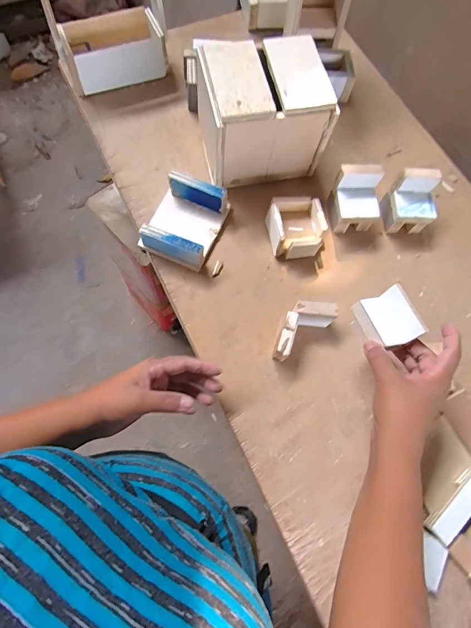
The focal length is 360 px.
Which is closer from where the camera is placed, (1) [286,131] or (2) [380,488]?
(2) [380,488]

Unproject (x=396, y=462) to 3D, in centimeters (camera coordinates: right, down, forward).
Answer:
(14.7, 13.6, 32.8)

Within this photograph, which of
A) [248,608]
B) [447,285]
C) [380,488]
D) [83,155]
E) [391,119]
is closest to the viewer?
[248,608]

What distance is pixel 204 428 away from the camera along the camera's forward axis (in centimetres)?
118.0

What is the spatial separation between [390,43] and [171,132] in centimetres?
58.0

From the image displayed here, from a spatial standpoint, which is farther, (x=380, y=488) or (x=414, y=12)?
(x=414, y=12)

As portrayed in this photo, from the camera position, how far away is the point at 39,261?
1368mm

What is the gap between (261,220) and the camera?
55.4 cm

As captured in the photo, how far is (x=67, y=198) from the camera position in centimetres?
144.6

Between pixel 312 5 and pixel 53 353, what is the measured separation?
1183mm

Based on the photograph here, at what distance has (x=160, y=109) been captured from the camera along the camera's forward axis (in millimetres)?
609

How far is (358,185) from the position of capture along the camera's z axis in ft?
1.723

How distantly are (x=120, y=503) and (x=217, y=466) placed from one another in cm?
95.5

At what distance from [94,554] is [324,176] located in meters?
0.576

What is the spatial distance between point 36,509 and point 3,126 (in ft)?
5.833

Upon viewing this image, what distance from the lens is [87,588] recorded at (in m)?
0.203

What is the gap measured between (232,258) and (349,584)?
15.57 inches

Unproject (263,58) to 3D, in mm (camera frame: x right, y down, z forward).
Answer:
(37, -335, 469)

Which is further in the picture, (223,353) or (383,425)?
(223,353)

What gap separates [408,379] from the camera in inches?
14.00

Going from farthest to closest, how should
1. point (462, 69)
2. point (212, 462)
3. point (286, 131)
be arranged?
point (212, 462)
point (462, 69)
point (286, 131)

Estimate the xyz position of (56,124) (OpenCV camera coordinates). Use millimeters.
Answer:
(-767, -810, 1535)

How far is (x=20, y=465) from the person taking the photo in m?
0.253
